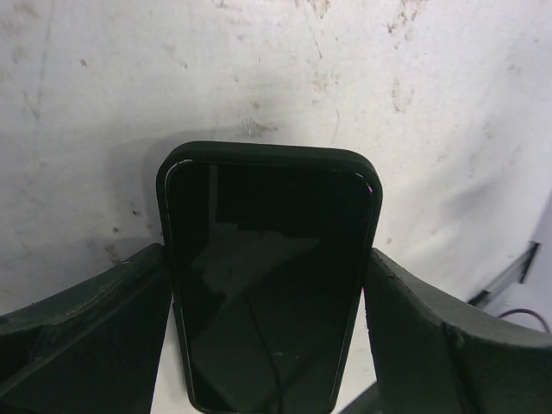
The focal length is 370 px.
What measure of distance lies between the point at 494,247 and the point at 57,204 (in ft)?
1.757

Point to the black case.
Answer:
(260, 151)

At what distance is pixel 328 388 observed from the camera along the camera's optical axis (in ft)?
0.579

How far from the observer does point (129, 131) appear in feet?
0.412

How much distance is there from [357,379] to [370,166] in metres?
0.307

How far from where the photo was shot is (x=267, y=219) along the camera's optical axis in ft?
0.418

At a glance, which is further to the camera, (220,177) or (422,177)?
(422,177)

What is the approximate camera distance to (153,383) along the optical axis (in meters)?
0.122

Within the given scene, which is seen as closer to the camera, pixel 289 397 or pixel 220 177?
pixel 220 177

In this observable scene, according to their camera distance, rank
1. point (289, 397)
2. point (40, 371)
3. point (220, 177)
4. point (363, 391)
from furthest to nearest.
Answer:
point (363, 391), point (289, 397), point (220, 177), point (40, 371)

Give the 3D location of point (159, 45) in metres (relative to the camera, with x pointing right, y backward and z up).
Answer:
(-0.038, -0.121, 0.052)

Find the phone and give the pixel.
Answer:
(268, 216)

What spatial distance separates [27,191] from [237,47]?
0.086m

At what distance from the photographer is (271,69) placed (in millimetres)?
152

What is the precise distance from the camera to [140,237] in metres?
0.144

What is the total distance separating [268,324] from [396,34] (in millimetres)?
159

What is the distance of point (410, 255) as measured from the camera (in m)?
0.322

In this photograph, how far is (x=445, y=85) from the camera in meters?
0.248

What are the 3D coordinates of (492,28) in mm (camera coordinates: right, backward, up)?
(152, -259, 125)
